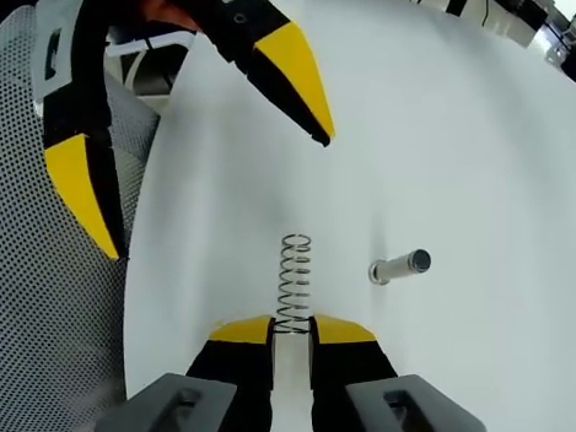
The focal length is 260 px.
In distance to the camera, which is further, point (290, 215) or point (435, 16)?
point (435, 16)

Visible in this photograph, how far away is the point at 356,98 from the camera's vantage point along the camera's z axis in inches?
8.38

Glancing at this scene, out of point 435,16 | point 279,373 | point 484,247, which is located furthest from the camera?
point 435,16

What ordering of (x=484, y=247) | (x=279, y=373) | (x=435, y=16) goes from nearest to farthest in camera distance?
(x=279, y=373), (x=484, y=247), (x=435, y=16)

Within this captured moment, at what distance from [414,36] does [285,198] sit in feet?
0.954

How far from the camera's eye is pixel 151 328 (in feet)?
0.504

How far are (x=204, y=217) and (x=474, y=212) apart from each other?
21.8cm

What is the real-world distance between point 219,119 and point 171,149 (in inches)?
1.89

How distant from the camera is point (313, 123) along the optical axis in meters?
0.098

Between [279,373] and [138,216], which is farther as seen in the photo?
[138,216]

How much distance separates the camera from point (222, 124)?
0.668 feet

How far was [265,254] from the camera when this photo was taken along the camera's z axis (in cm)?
17.1

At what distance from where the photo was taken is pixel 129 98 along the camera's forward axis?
0.177 meters

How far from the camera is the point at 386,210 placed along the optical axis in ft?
0.593

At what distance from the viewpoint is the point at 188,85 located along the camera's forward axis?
0.220 m

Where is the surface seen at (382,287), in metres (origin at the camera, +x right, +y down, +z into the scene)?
(0.064, 0.049, 0.164)

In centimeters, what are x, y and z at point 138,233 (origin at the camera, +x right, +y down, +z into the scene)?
(-11.4, 1.5, 17.6)

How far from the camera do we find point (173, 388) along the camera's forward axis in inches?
2.07

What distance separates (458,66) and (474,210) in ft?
0.668

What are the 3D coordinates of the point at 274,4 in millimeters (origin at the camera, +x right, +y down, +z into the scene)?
(-17, -290, 270)

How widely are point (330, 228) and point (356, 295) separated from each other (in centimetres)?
4.9

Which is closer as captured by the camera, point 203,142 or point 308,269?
point 308,269

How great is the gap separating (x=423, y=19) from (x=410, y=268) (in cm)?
39.5
